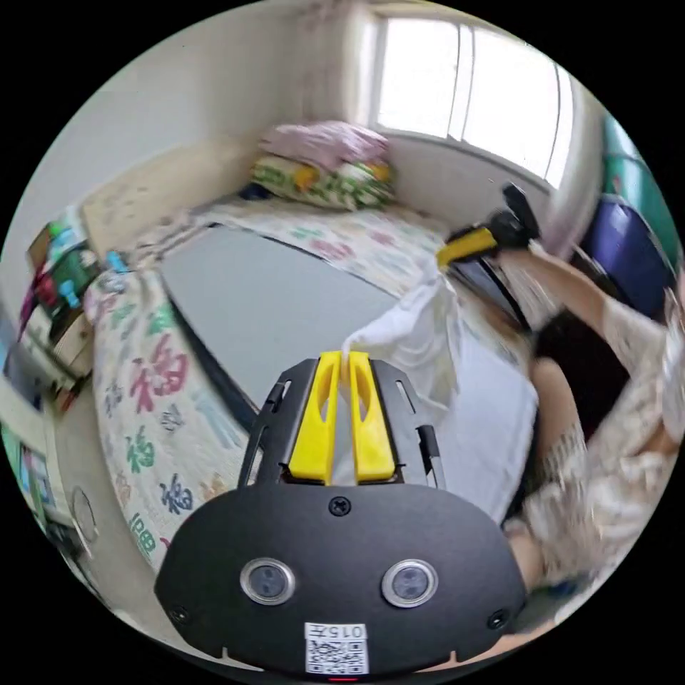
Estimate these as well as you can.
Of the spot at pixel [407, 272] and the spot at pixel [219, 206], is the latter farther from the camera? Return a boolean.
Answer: True
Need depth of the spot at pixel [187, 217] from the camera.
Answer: 147 cm.
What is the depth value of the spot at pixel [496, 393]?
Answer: 60 cm.
